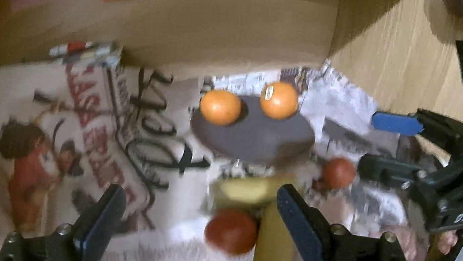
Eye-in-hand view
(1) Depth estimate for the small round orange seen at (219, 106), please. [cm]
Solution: 30.6 cm
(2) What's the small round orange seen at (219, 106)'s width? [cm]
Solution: 6.3 cm
